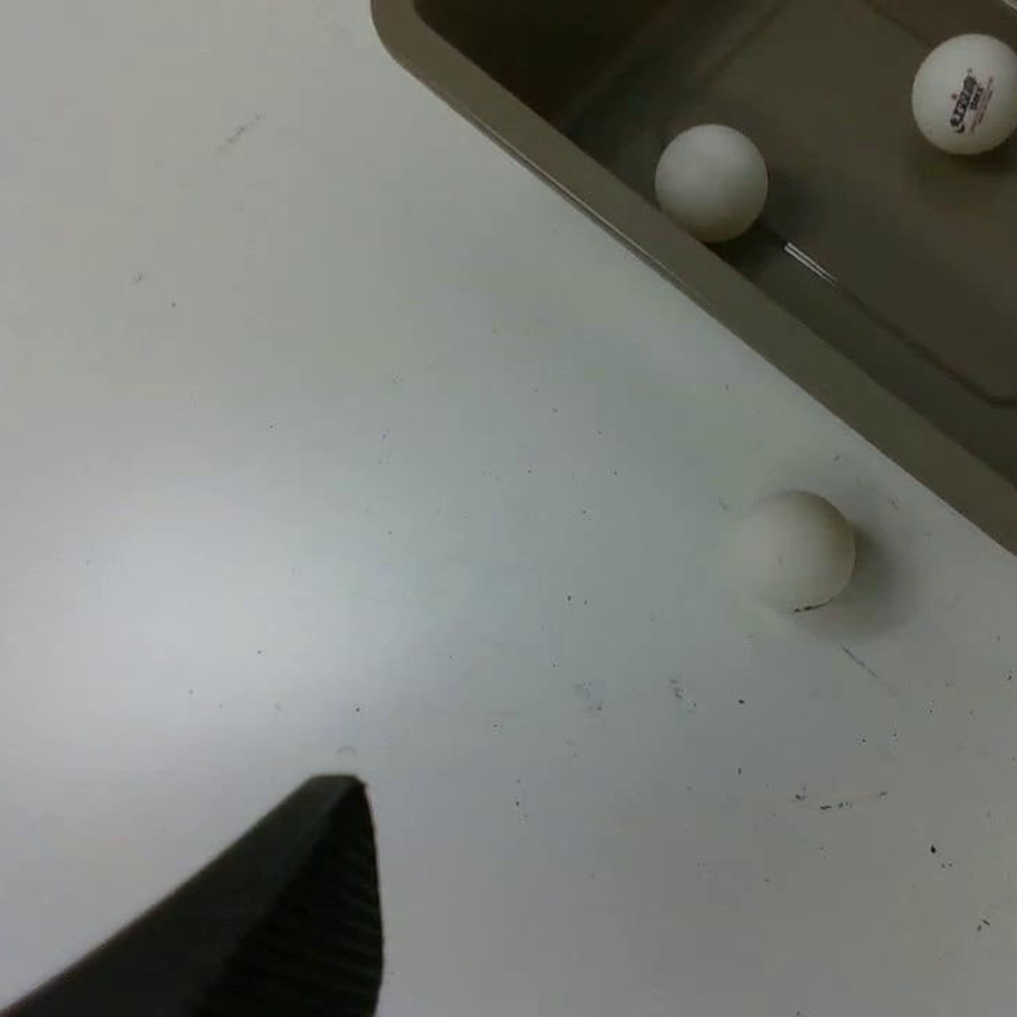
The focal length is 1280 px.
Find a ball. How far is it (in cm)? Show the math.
Position in the image: (795, 548)
Edges: (740, 588), (843, 516)
Size in the image = √((843 - 740)² + (588 - 516)²) = 126 px
Real size ≈ 4.1 cm
Distance = focal length × real size / size in the image = 1280 × 4.1 / 126 = 41.7 cm
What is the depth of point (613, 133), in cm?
49.5
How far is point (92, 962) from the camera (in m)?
0.084
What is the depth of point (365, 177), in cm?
49.7
